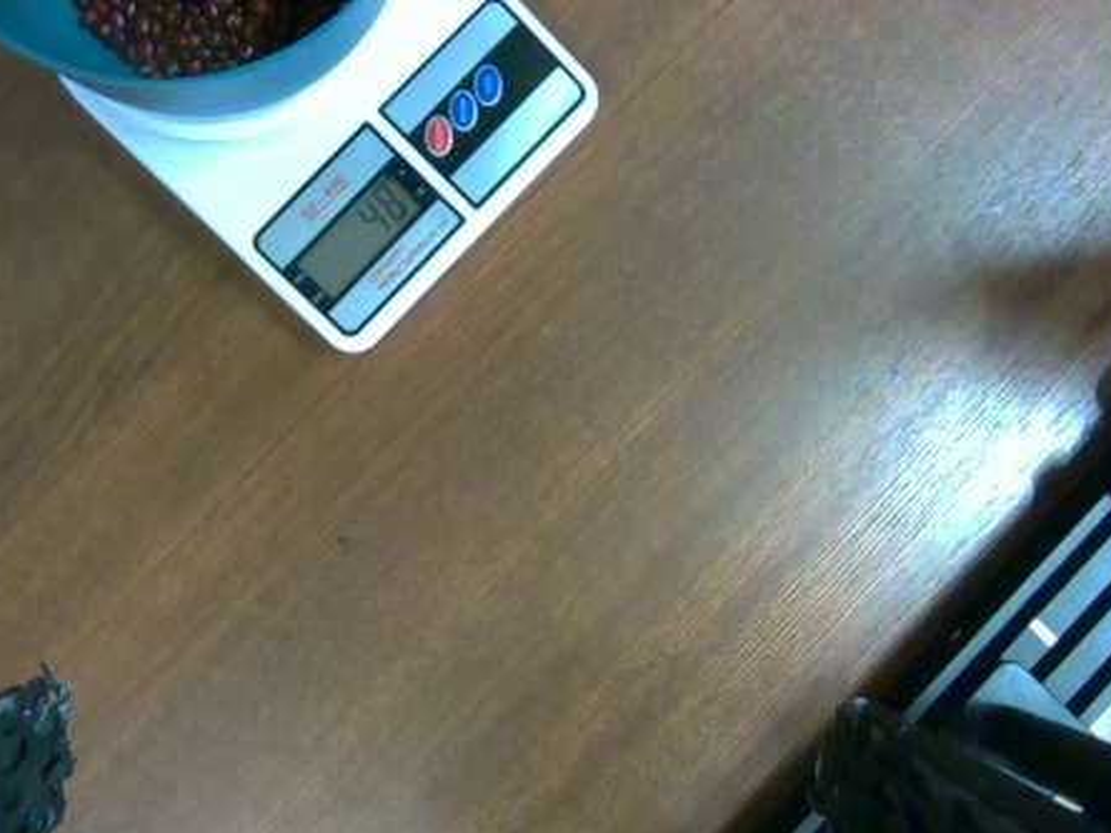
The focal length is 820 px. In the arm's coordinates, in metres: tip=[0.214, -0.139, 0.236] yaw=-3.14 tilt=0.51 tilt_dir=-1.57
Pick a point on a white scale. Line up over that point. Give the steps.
White scale: pixel (349, 198)
Spot straight below the gripper: (456, 563)
Gap right in the image ~ -0.045 m
Gap up in the image ~ 0.147 m
Image right, in the arm's axes = (cos(yaw), sin(yaw)) = (cos(-3.14), sin(-3.14)) = (-1.000, -0.002)
Image up, in the arm's axes = (-sin(yaw), cos(yaw)) = (0.002, -1.000)
Move = gap right * image right + gap up * image up = -0.045 * (-1.000, -0.002) + 0.147 * (0.002, -1.000) = (0.045, -0.147) m
New position = tip + move = (0.214, -0.139) + (0.045, -0.147) = (0.259, -0.286) m
Length of the move = sqrt(0.045**2 + (-0.147)**2) = 0.154 m
Lined up to begin with (within 0.02 m)? 0.154 >= 0.02, so no
